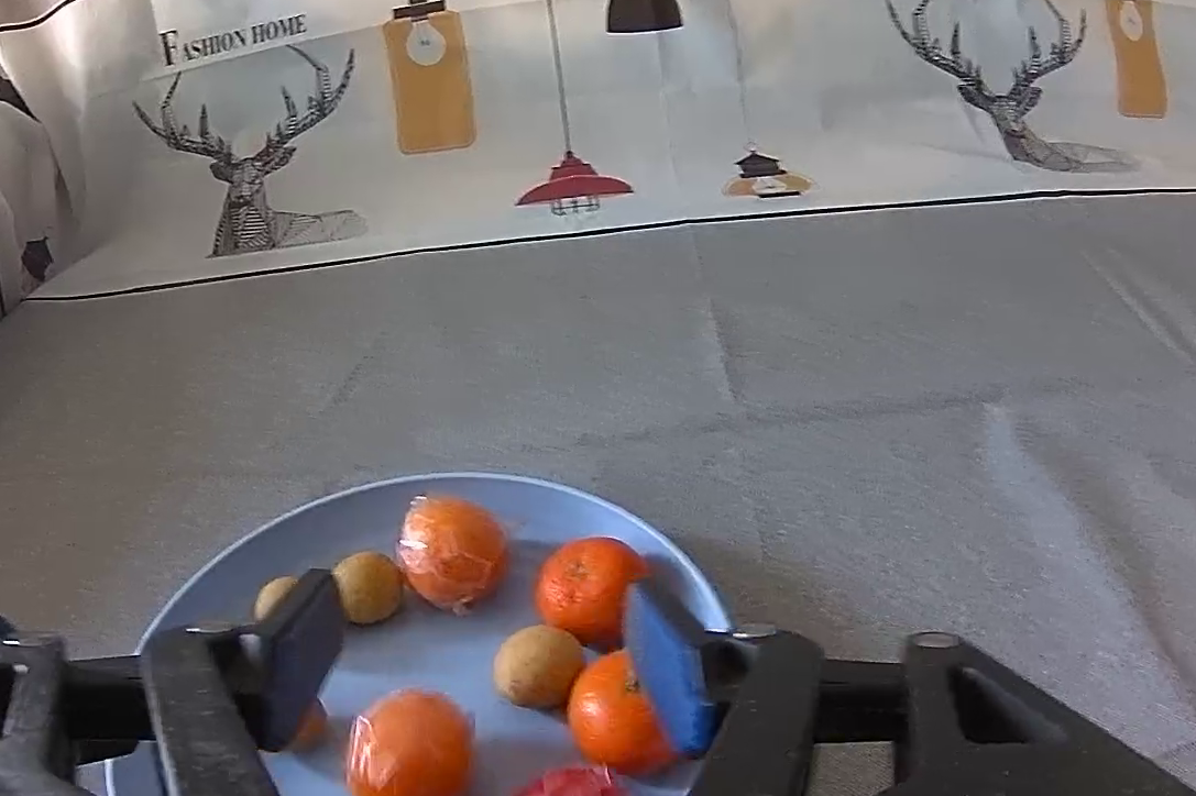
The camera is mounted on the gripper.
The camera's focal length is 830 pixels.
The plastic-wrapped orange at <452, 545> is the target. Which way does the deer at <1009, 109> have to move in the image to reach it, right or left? left
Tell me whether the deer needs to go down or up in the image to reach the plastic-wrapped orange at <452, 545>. down
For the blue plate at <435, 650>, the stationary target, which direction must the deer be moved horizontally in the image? left
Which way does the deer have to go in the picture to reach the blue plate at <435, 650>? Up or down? down
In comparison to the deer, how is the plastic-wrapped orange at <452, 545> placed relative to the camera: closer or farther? closer
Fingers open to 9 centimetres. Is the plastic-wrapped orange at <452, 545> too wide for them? no
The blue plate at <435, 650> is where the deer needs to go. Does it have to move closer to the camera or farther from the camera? closer
